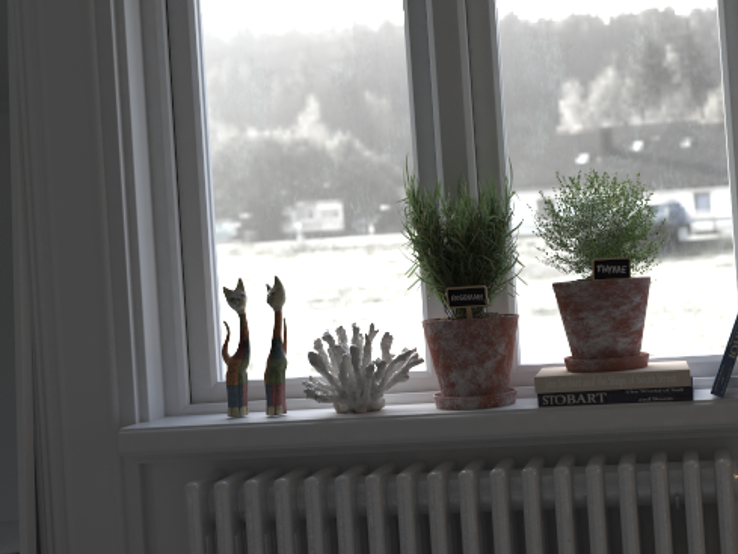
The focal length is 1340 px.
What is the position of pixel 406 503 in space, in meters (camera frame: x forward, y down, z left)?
(2.02, 0.34, -0.06)

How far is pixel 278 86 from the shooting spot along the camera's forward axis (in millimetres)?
2312

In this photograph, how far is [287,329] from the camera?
7.61 feet

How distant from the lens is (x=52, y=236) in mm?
2254

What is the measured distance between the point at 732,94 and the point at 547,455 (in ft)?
2.14

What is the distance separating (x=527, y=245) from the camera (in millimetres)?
2218

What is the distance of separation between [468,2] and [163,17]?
0.52 m

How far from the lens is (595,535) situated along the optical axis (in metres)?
1.95

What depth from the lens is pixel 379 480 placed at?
203cm

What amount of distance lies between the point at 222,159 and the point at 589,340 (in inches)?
28.7

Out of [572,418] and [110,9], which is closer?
[572,418]

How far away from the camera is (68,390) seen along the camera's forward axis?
2.26 metres

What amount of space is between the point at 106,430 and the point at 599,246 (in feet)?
2.81

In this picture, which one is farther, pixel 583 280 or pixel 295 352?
pixel 295 352

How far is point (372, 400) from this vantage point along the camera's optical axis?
84.0 inches

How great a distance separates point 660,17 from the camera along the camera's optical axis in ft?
7.08

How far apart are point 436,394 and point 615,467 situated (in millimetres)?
315

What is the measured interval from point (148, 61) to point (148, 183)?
0.21 m

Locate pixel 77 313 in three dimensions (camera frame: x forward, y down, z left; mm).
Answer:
(2249, 58, 474)

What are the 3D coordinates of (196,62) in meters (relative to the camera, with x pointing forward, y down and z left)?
(2.33, -0.37, 0.29)

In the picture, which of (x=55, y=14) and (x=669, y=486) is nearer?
(x=669, y=486)
